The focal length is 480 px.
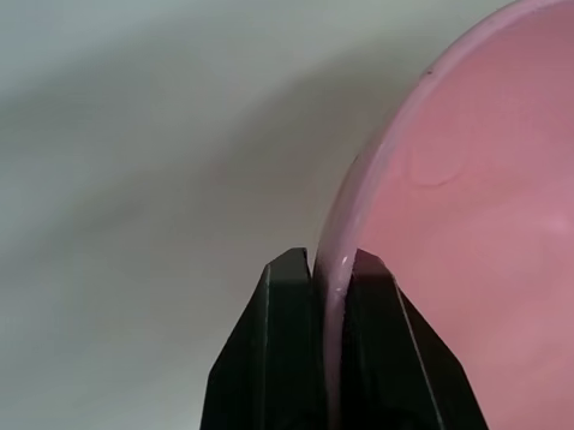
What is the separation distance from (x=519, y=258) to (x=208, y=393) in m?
0.115

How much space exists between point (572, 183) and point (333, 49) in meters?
0.099

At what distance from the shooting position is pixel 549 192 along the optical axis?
0.463ft

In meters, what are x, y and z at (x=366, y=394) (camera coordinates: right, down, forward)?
(0.010, 0.023, 0.061)

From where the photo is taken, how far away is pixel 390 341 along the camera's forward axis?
0.212 feet

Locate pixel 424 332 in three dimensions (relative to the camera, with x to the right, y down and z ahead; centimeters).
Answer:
(2.0, 1.7, 6.8)

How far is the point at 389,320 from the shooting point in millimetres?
67

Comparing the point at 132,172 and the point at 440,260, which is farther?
the point at 132,172

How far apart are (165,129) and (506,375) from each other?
14.2 centimetres

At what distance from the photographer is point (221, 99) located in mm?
179

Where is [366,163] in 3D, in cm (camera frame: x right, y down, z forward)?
(1.2, -0.8, 7.3)

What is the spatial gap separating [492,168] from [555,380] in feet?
0.242

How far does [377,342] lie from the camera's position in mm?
64

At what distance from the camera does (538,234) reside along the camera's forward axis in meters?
0.143

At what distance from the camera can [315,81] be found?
0.604ft

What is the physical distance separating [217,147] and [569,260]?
12.5 centimetres

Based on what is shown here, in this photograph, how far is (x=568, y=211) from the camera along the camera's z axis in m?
0.144

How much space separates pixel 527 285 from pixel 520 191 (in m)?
0.030

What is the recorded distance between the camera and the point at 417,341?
0.216ft
